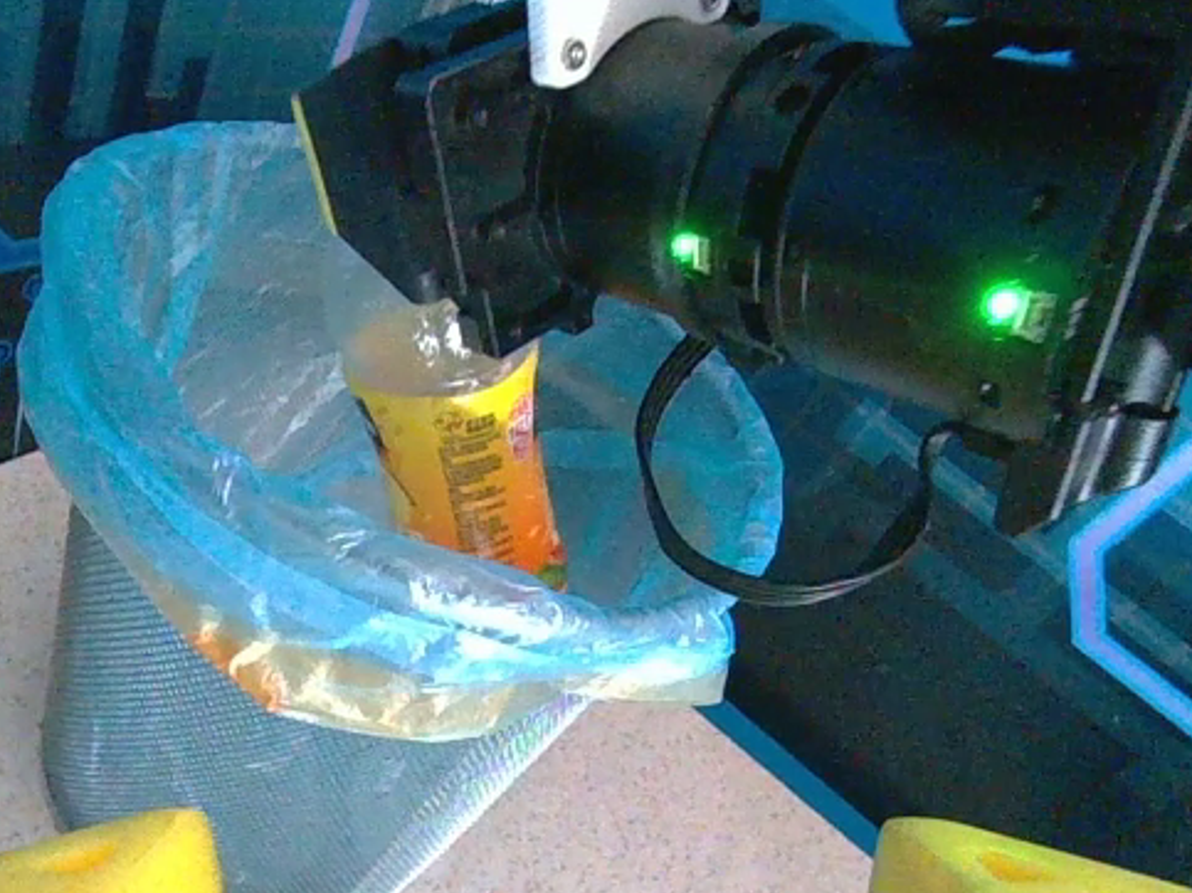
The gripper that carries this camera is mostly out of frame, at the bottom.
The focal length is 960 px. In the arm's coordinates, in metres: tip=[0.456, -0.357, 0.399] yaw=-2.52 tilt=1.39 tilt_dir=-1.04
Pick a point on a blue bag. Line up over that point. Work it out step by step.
Blue bag: pixel (270, 561)
Spot straight below the gripper: below the picture
Gap right in the picture ≈ -0.029 m
Gap up in the picture ≈ 0.133 m
Picture right, in the arm's axes = (cos(yaw), sin(yaw)) = (cos(-2.52), sin(-2.52)) = (-0.813, -0.582)
Picture up, in the arm's axes = (-sin(yaw), cos(yaw)) = (0.582, -0.813)
Move = gap right × picture right + gap up × picture up = -0.029 × (-0.813, -0.582) + 0.133 × (0.582, -0.813) = (0.101, -0.091) m
New position = tip + move = (0.456, -0.357) + (0.101, -0.091) = (0.557, -0.448) m
Length of the move = √(0.101² + (-0.091)²) = 0.136 m
Lined up to begin with (within 0.02 m)? 0.136 ≥ 0.02, so no
